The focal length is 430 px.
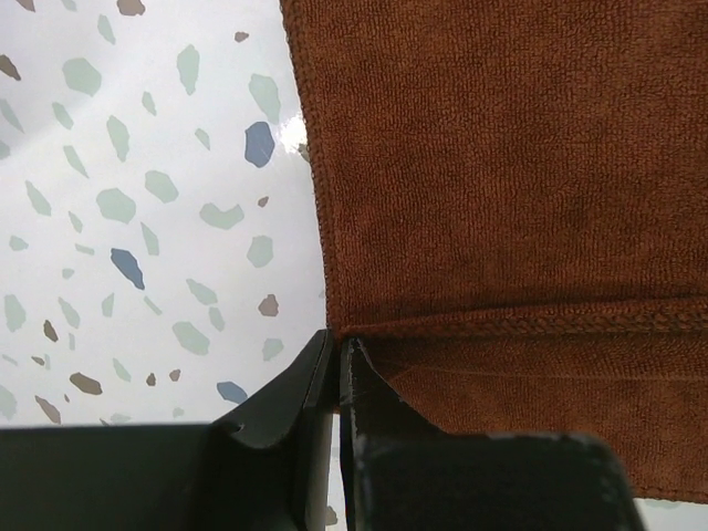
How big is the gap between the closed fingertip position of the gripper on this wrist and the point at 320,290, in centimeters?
2.6

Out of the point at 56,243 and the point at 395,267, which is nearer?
the point at 395,267

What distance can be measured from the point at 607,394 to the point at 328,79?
0.15 m

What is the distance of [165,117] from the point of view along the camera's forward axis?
16.0 cm

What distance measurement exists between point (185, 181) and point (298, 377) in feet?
0.34

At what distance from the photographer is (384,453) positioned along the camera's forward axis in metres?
0.03

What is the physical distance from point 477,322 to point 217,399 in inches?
5.05

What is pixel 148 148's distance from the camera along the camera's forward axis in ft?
0.55

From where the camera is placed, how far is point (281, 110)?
14.7cm

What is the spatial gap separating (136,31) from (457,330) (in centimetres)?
15.7

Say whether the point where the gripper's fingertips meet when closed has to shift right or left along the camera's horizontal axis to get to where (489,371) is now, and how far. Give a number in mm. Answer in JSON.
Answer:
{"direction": "right", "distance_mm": 56}

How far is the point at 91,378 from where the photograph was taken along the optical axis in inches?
8.93

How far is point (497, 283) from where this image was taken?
5.99 inches

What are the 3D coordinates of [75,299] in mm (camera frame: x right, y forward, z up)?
(-140, 209, -15)

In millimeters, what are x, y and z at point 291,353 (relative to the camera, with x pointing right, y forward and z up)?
(-29, 182, -36)

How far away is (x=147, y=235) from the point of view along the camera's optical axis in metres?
0.18

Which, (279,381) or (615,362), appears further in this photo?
(615,362)

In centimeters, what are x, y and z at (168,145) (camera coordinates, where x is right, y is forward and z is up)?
(-7.4, 16.4, 4.7)

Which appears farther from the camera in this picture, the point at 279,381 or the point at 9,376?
the point at 9,376

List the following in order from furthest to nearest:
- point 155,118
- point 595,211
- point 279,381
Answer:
point 155,118
point 595,211
point 279,381

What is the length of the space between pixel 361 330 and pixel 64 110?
149 mm

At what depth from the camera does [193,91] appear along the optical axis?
153 millimetres

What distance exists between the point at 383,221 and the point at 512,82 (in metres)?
0.06

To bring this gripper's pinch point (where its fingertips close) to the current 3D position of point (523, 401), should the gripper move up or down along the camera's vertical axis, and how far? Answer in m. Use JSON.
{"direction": "down", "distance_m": 0.025}

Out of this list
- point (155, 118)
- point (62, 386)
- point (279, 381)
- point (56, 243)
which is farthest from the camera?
point (62, 386)

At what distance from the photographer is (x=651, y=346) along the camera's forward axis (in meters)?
0.14

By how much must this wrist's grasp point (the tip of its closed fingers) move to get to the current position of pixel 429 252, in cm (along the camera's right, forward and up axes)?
(3.2, 0.4, 3.0)
